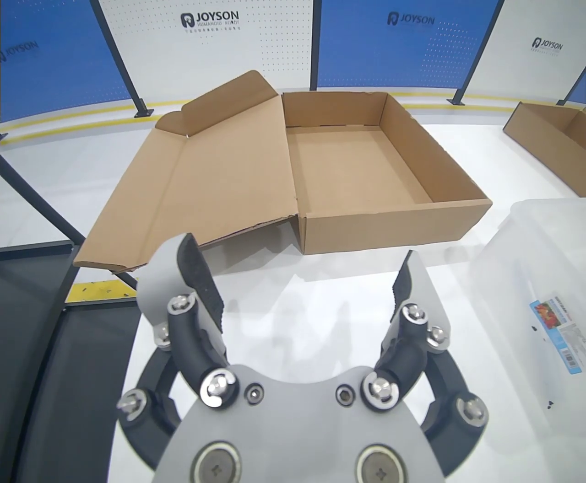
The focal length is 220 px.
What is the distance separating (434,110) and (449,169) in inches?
90.56

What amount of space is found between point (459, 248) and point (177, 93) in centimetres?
244.1

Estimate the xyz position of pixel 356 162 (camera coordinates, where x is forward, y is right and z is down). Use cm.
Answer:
(38.5, 11.0, -14.2)

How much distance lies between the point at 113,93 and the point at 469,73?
317.9 centimetres

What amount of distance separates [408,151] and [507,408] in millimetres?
366

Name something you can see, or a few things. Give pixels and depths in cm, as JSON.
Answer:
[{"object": "tray", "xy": [526, 257], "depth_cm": 17.8}]

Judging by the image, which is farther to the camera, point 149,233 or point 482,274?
point 149,233

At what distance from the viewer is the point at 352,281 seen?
9.92 inches

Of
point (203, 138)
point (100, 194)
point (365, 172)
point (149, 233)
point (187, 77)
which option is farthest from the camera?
point (187, 77)

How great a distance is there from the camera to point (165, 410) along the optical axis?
0.229 ft

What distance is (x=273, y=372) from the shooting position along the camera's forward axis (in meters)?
0.196

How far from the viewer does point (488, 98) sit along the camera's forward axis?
2.053m

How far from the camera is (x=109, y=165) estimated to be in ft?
4.562

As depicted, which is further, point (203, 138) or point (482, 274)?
point (203, 138)

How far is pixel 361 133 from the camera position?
17.34 inches

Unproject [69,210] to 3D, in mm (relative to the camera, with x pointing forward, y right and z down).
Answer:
(1135, -1243, -178)

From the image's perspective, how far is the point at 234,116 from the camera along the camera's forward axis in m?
0.422

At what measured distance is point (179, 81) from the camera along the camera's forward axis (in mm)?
1816
